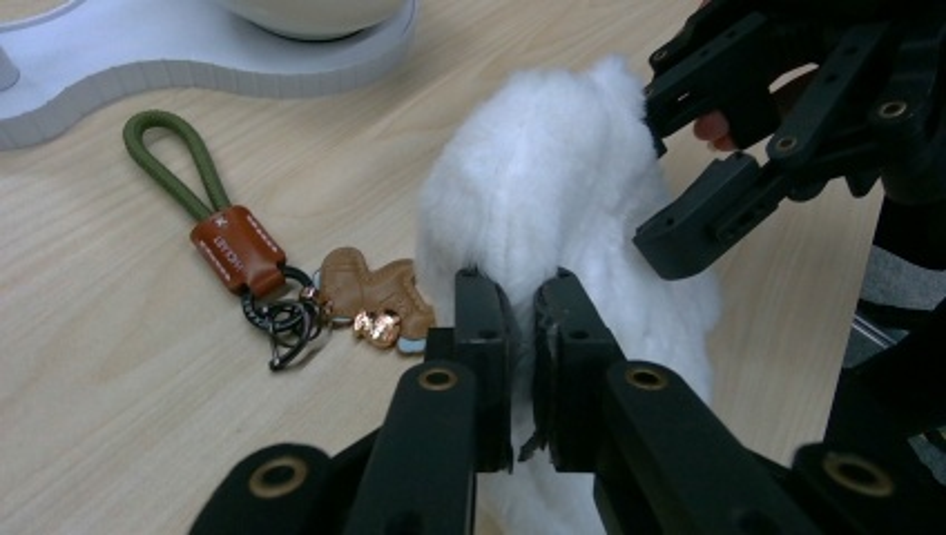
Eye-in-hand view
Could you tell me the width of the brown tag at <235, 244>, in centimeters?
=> 2.5 cm
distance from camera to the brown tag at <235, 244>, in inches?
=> 7.5 in
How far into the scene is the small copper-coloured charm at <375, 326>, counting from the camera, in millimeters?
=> 196 mm
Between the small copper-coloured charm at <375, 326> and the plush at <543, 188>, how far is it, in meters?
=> 0.105 m
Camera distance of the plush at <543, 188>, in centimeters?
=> 12.0 cm
